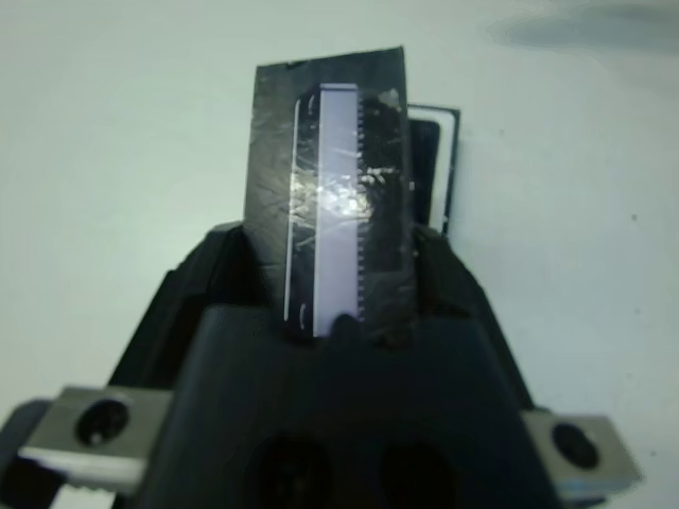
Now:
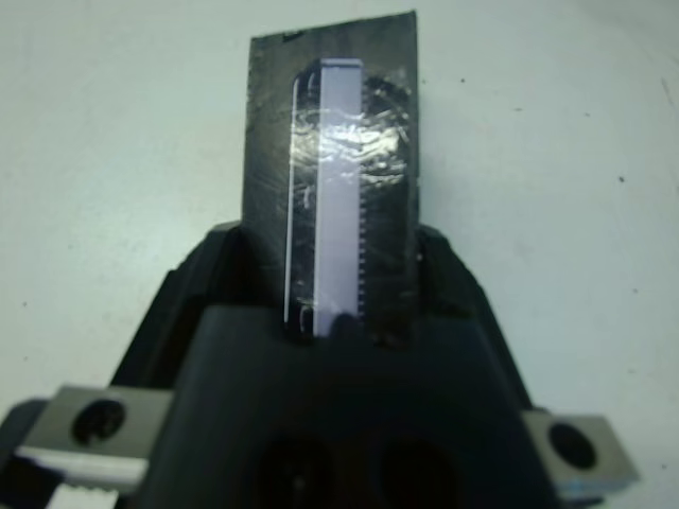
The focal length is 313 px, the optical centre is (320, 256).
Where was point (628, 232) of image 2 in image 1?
[638, 266]
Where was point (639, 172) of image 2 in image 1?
[654, 217]
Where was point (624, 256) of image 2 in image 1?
[632, 285]
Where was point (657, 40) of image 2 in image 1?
out of view
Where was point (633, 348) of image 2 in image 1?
[633, 358]
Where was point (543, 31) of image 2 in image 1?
[578, 98]
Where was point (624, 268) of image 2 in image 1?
[631, 295]
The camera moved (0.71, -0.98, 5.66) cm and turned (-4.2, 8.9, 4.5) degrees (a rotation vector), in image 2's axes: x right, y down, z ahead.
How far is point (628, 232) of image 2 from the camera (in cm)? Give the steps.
In image 1: (638, 266)
Lens distortion: small
Corrected for the turn = (638, 266) rotated by (4.2, -8.9, -4.5) degrees = (552, 223)
Shift in x = 552 − 628 = -76 px
Pixels from centre = 552 − 320 = 232 px
Depth = (focal length × move right − pixels from centre × move ahead) / shift = (313 × 0.71 − 232 × 5.66) / (-76) = (222.23 − 1313.12) / (-76) = -1090.89 / (-76) = 14.4 cm
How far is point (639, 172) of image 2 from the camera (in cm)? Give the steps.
In image 1: (654, 217)
Lens distortion: too large to triangulate
Depth by eye ≈ 15.6 cm
